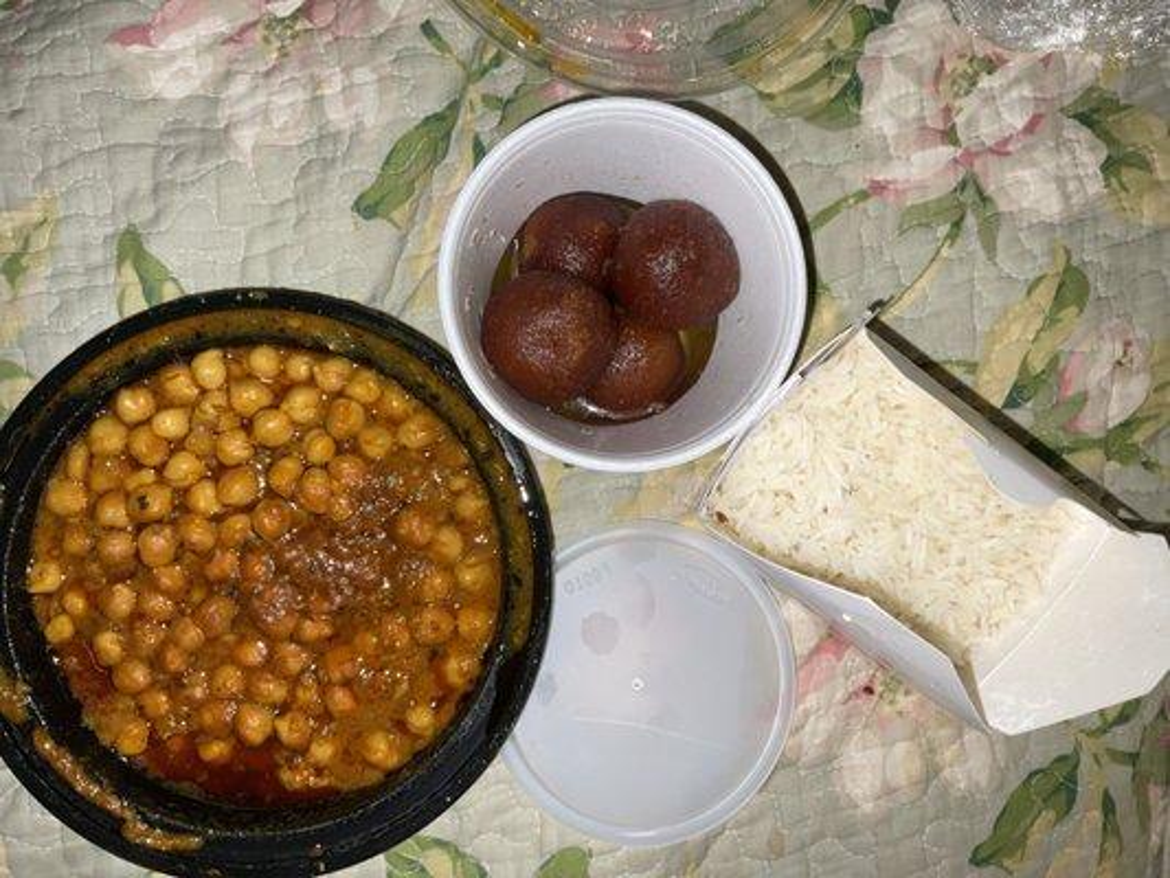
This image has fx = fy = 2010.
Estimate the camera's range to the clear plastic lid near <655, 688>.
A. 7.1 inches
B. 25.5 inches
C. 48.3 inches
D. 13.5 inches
B.

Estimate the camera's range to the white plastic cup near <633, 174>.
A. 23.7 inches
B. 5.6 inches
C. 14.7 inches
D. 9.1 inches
A.

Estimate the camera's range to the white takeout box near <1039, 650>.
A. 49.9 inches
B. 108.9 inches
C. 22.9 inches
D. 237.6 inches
C.

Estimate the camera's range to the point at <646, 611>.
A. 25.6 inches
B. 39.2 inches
A.

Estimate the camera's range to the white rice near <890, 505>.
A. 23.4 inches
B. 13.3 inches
A.

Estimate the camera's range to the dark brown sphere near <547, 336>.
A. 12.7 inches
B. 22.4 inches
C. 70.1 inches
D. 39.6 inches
B.

